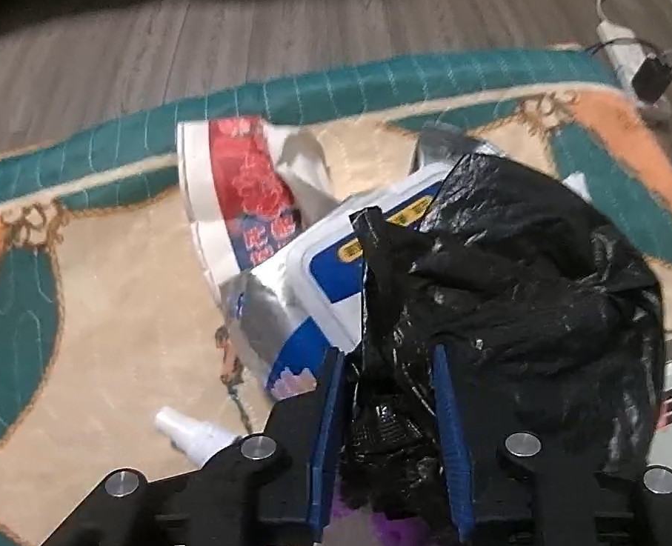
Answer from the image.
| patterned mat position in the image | (97, 278) |
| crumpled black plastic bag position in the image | (512, 263) |
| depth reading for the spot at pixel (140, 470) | 19.0 centimeters |
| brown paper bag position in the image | brown paper bag not found |
